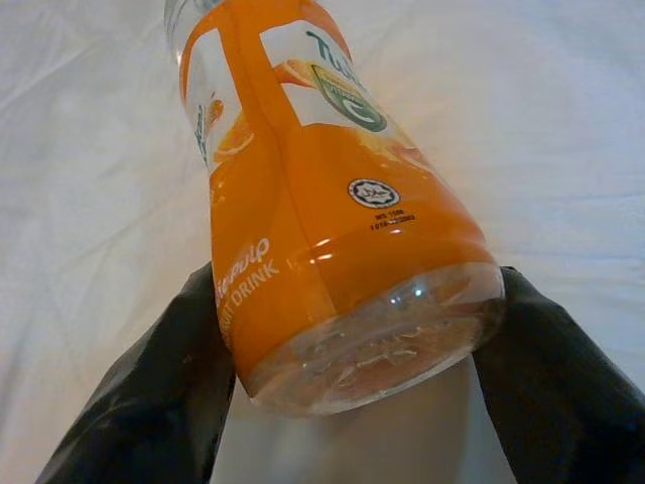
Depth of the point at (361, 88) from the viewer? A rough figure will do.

10 centimeters

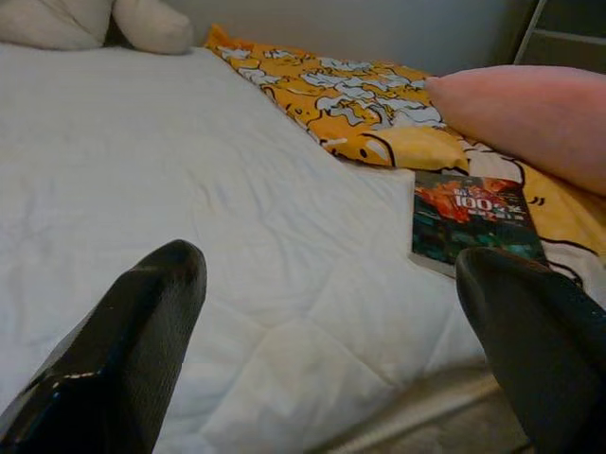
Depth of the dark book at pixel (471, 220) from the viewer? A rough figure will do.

47 centimeters

